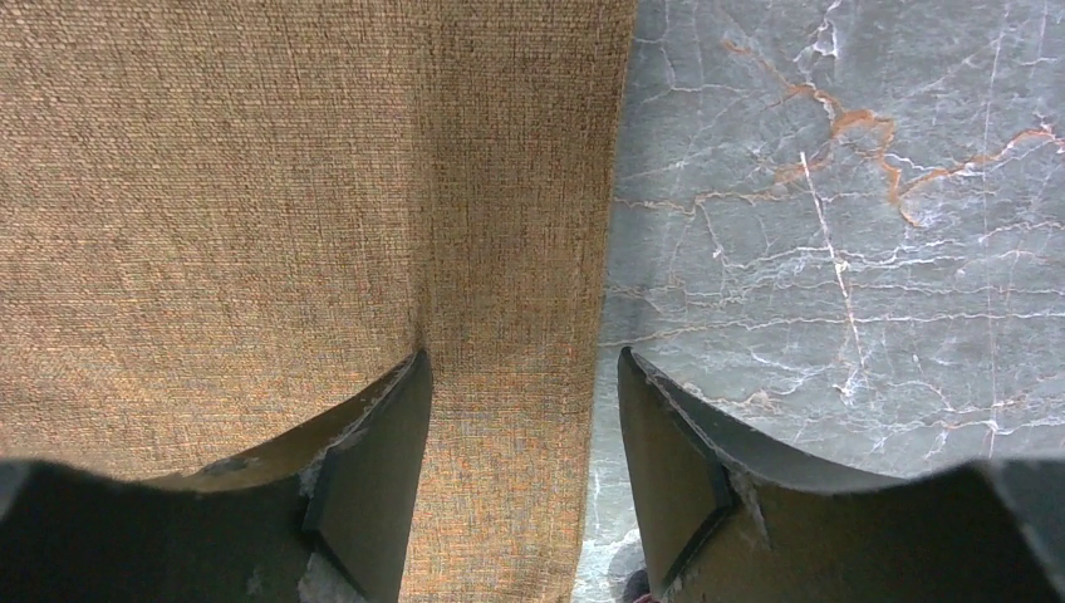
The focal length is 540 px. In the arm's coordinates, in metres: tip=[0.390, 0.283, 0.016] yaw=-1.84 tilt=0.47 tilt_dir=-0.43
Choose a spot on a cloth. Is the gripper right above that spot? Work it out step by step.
Cloth: at (304, 175)
Going straight down, the gripper lands at: (522, 355)
Offset right in the picture ≈ -0.052 m
Offset up in the picture ≈ 0.052 m
Picture right, in the arm's axes = (cos(yaw), sin(yaw)) = (cos(-1.84), sin(-1.84)) = (-0.266, -0.964)
Picture up, in the arm's axes = (-sin(yaw), cos(yaw)) = (0.964, -0.266)
Move = offset right × picture right + offset up × picture up = -0.052 × (-0.266, -0.964) + 0.052 × (0.964, -0.266) = (0.064, 0.036) m
Target = tip + move = (0.390, 0.283) + (0.064, 0.036) = (0.454, 0.319) m
Distance to move = √(0.064² + 0.036²) = 0.073 m
Lined up (within 0.02 m)? 0.073 ≥ 0.02, so no
